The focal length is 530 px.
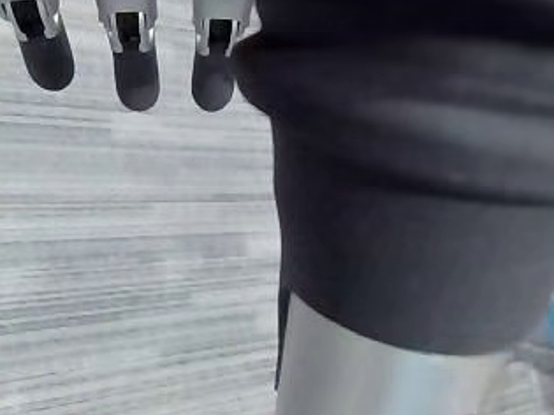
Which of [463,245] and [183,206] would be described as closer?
[463,245]

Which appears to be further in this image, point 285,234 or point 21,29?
point 21,29

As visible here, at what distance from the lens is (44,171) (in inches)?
21.57

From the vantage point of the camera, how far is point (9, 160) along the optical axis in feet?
1.74

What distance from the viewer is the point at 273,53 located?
0.06 meters

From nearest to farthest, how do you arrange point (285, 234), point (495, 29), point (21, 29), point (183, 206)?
point (495, 29), point (285, 234), point (21, 29), point (183, 206)

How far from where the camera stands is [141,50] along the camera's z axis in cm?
17.2

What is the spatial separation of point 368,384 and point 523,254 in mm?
23

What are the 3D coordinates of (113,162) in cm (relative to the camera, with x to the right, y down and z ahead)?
(-18.6, -5.1, 58.7)

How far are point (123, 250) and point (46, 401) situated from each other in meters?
0.17

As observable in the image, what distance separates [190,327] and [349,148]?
58.7cm

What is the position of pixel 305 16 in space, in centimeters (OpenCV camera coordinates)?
(0.3, -1.9, 5.3)

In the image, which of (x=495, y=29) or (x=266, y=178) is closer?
(x=495, y=29)

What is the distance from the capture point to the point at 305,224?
0.06 m

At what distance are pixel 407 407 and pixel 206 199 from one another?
1.936 feet

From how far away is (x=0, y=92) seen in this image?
21.01 inches

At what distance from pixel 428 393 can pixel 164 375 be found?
1.874 ft

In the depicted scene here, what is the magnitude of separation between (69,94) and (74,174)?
0.09 metres

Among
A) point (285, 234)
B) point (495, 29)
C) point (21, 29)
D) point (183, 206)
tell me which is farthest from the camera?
point (183, 206)

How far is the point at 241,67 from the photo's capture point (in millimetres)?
61

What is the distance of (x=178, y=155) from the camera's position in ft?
2.07

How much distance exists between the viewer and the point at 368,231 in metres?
0.06

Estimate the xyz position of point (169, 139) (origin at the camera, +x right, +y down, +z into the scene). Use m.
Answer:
(-0.130, -0.082, 0.628)
